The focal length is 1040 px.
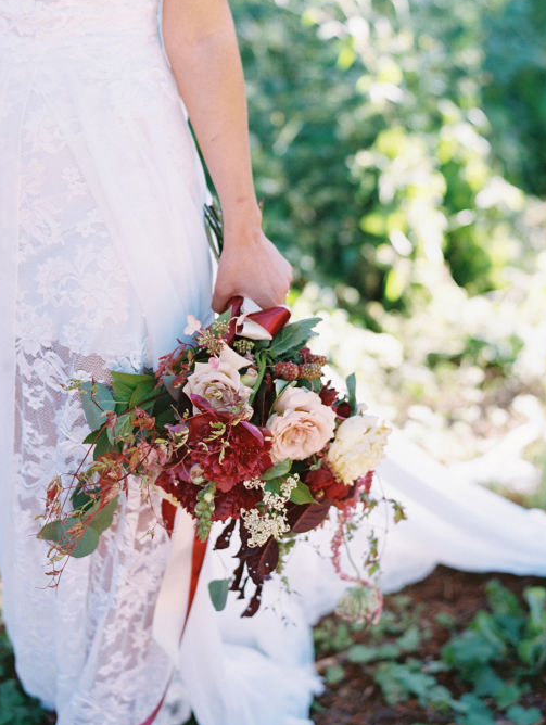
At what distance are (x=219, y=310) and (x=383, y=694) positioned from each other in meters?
1.20

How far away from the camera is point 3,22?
6.15ft

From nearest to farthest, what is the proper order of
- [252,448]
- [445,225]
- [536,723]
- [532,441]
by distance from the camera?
[252,448]
[536,723]
[532,441]
[445,225]

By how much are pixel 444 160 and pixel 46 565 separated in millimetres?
2872

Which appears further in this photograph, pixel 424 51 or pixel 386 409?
pixel 424 51

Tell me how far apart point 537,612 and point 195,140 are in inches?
58.4

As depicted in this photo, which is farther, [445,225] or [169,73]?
[445,225]

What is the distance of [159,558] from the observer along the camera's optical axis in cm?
210

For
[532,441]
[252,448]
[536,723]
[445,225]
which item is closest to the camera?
[252,448]

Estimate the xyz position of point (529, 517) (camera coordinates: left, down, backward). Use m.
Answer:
(-0.72, 0.43, -2.93)

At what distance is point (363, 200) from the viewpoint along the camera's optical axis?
4.31 meters

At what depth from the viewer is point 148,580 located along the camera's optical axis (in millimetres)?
2103

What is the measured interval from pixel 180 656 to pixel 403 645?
2.36 feet

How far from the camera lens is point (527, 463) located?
3376 millimetres

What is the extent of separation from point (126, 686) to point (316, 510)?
2.06 ft

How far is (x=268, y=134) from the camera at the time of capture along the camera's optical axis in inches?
177

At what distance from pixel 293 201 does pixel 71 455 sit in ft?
7.90

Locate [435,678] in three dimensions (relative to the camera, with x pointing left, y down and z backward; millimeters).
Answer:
(-417, 808, -2683)

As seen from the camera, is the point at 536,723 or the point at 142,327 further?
the point at 536,723

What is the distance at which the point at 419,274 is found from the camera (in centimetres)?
424

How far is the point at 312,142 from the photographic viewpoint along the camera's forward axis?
4380mm

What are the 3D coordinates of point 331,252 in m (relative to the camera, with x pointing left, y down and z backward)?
(-0.25, -0.47, -4.43)

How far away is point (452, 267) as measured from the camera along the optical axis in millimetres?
4551
